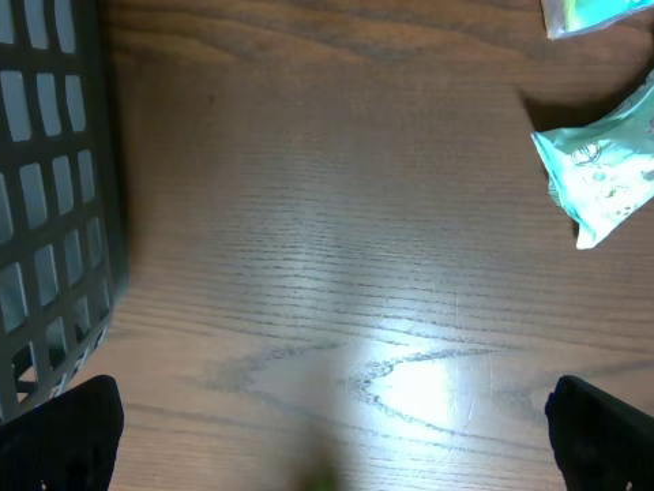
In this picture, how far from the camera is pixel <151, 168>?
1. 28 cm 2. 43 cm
1.
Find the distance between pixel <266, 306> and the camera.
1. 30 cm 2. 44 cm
1.
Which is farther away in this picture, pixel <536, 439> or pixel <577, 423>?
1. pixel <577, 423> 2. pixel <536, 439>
2.
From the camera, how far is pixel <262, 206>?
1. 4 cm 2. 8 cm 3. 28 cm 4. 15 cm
3.
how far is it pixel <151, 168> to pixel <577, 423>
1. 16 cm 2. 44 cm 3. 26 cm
3.
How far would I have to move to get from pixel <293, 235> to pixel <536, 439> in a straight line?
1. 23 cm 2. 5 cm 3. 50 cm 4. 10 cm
1.
